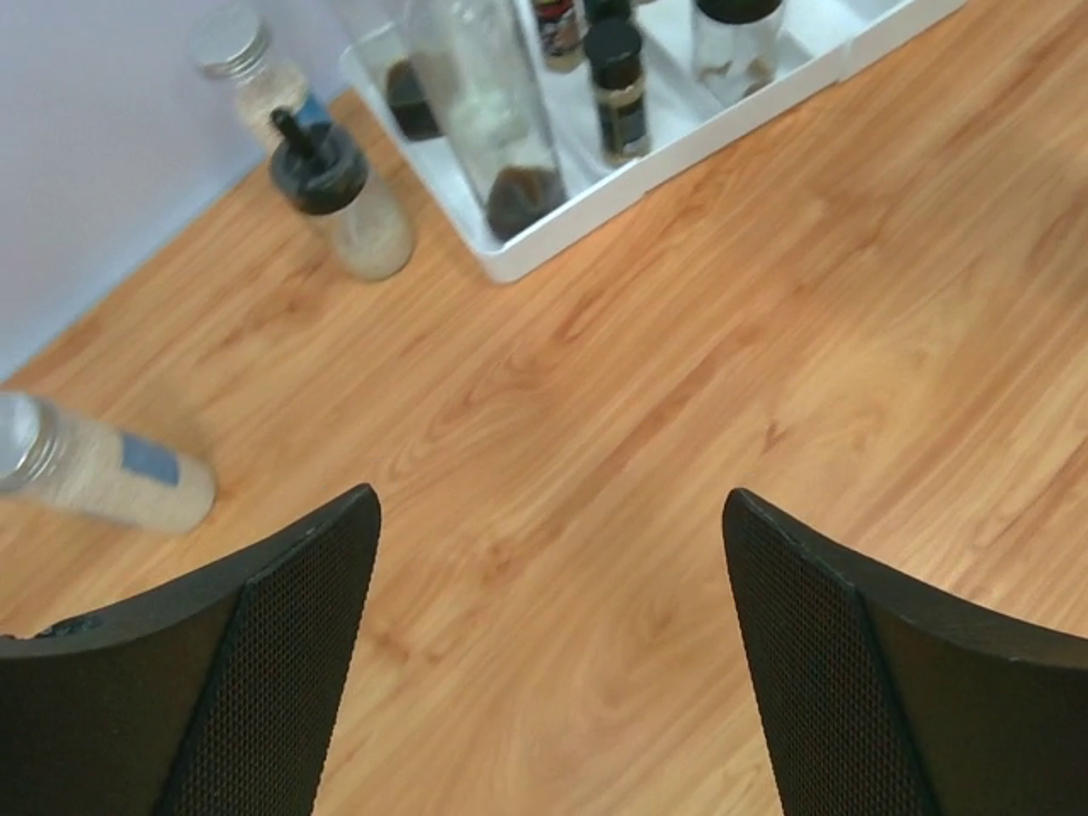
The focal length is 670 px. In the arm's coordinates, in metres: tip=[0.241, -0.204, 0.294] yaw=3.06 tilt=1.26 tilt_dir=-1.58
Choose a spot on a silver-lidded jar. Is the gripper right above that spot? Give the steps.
Silver-lidded jar: pixel (738, 33)
Spot straight below the gripper: (653, 618)
Error right in the image ≈ 0.081 m
Error up in the image ≈ 0.366 m
Image right, in the arm's axes = (cos(yaw), sin(yaw)) = (cos(3.06), sin(3.06)) = (-0.997, 0.082)
Image up, in the arm's axes = (-sin(yaw), cos(yaw)) = (-0.082, -0.997)
Move = error right × image right + error up × image up = 0.081 × (-0.997, 0.082) + 0.366 × (-0.082, -0.997) = (-0.111, -0.358) m
Target = tip + move = (0.241, -0.204) + (-0.111, -0.358) = (0.130, -0.562) m
Distance to move = √((-0.111)² + (-0.358)²) = 0.375 m
Lined up (within 0.02 m)? 0.375 ≥ 0.02, so no
